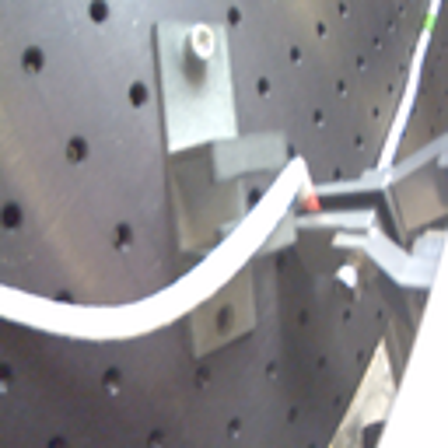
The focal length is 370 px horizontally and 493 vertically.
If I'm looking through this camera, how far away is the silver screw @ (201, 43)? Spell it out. five inches
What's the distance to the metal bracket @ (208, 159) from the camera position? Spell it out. four inches
